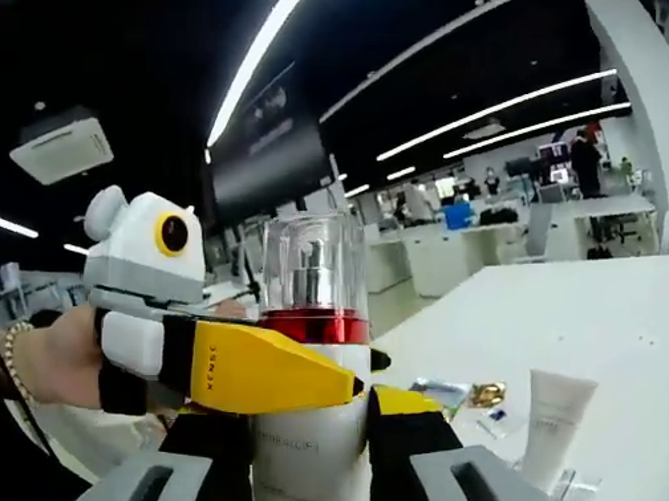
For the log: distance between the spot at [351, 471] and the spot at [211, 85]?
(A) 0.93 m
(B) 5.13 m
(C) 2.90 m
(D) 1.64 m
(C) 2.90 m
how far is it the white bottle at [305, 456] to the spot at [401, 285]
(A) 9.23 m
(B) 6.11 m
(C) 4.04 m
(C) 4.04 m
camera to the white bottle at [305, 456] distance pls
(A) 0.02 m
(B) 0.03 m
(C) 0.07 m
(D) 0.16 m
(C) 0.07 m
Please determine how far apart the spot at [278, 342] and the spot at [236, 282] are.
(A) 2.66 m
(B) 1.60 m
(B) 1.60 m
